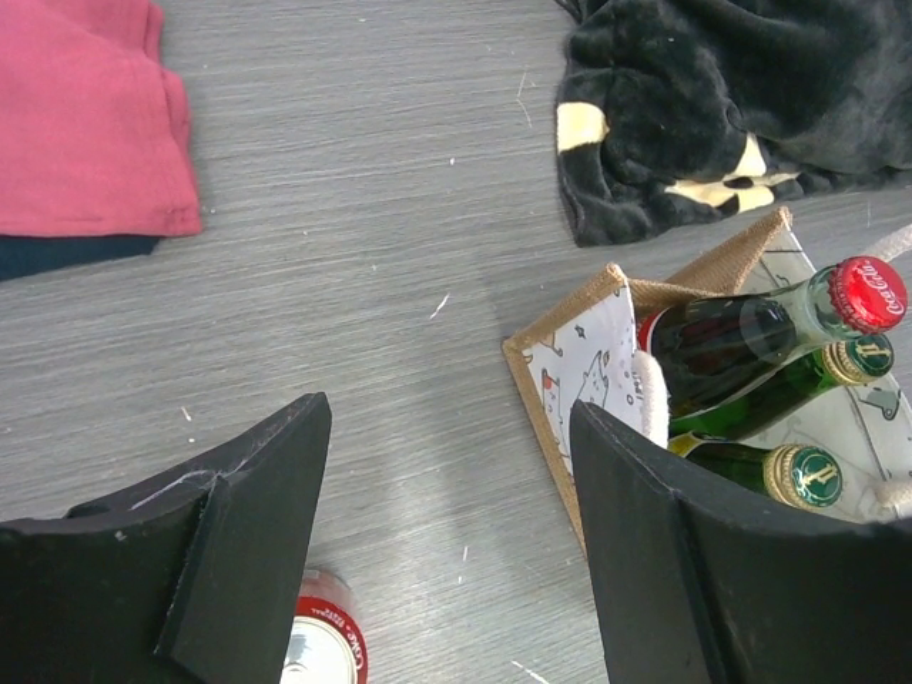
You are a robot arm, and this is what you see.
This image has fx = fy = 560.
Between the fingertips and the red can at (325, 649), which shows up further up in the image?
The fingertips

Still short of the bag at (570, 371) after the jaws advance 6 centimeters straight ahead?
Yes

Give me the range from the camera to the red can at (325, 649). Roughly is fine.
24 centimeters

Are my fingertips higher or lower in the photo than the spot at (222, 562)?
Higher

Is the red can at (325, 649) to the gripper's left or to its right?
Left

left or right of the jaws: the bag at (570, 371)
Right

